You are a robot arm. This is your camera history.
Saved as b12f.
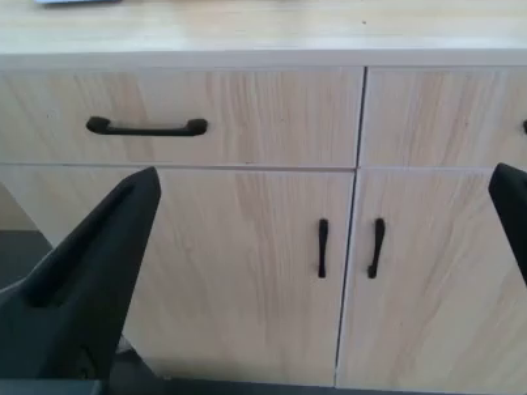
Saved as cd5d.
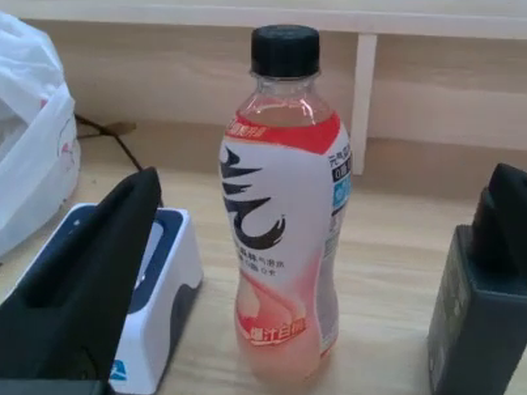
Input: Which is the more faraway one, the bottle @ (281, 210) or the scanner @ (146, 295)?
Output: The scanner is deeper.
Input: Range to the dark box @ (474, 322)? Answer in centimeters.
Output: Roughly 20.5 cm from the viewpoint.
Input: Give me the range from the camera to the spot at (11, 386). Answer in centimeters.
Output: 6.3 cm, roughly.
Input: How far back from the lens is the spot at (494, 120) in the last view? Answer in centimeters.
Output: It's roughly 50.4 cm from the lens.
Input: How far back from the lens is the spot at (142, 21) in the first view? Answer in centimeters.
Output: Approximately 44.8 cm.
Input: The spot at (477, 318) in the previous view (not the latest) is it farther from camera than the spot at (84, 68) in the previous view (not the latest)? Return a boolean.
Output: true
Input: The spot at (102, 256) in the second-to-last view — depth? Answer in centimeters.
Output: 9.2 cm from the camera.
